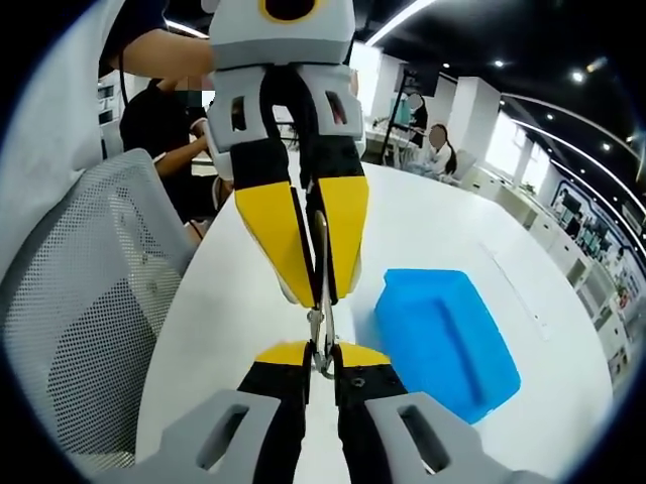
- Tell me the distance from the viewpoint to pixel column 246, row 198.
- 6.9 centimeters.
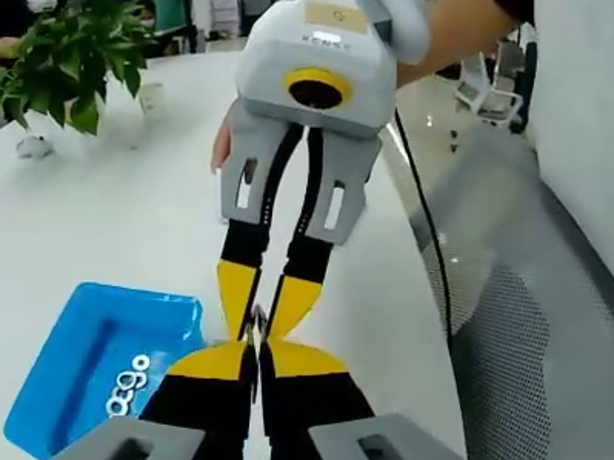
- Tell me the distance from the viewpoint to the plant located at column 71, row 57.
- 36.0 centimeters.
